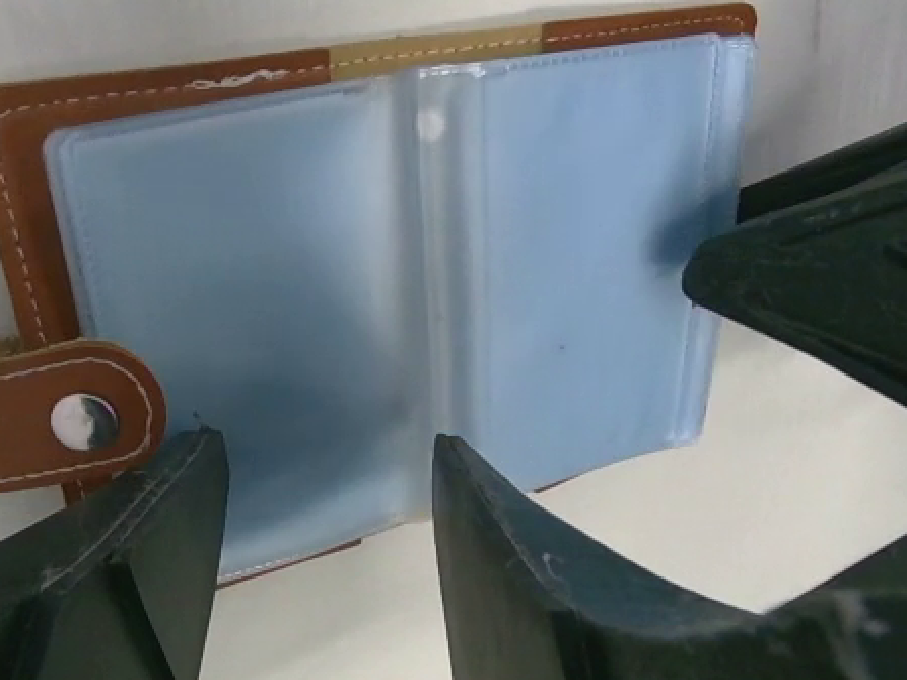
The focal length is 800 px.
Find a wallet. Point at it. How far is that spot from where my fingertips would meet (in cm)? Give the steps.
Where the fingertips would meet: pixel (323, 443), depth ≈ 15.0 cm
Wallet: pixel (341, 256), depth ≈ 14.4 cm
Forward = object depth − fingertip depth = 14.4 − 15.0 = -0.6 cm
Right of the fingertips ≈ 0.4 cm
Down from the fingertips ≈ -3.4 cm
Total distance = √(forward² + right² + down²) = √((-0.6)² + 0.4² + (-3.4)²) = 3.5 cm
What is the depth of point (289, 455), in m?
0.15
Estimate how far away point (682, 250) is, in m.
0.17
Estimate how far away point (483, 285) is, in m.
0.15
